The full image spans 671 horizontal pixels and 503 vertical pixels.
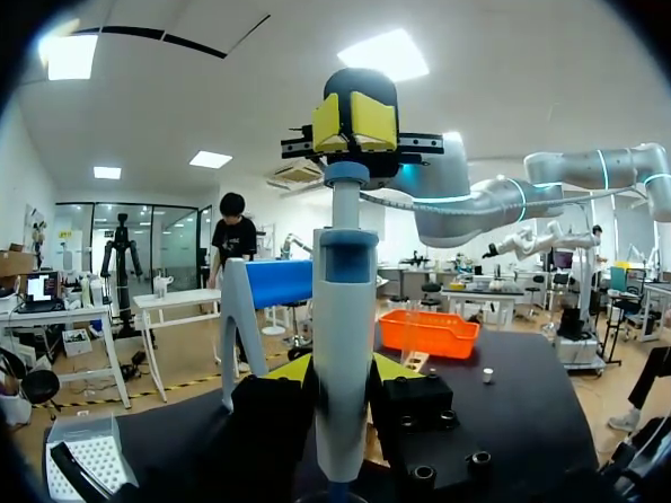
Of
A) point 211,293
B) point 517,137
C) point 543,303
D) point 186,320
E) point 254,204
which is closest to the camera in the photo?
point 186,320

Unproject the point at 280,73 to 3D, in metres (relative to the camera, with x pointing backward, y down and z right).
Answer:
(-1.665, -1.599, -0.497)

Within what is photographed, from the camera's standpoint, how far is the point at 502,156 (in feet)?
9.468

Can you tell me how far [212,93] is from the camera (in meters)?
1.759

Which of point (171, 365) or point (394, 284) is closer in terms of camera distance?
point (171, 365)

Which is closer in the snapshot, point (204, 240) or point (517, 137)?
point (517, 137)

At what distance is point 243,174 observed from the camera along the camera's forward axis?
4.217 meters

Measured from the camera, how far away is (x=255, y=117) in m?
2.374

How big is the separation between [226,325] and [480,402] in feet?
1.543

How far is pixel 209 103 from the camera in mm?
1910

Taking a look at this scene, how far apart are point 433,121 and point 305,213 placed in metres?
4.510

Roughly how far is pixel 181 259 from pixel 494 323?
6.492m

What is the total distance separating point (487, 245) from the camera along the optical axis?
4363mm

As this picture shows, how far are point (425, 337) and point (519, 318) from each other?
12.461 feet

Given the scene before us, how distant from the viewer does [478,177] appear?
379.3 cm

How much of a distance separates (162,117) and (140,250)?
357.3 cm

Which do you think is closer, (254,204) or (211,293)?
(211,293)

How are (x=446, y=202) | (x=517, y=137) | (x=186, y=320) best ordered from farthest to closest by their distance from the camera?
(x=517, y=137) → (x=186, y=320) → (x=446, y=202)

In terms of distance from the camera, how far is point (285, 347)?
253.8 centimetres

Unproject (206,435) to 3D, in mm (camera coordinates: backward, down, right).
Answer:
(-248, 282, -204)

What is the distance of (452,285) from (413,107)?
190.6cm

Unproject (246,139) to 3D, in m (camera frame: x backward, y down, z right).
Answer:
(-2.868, -1.553, -1.217)

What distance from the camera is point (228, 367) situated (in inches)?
13.05
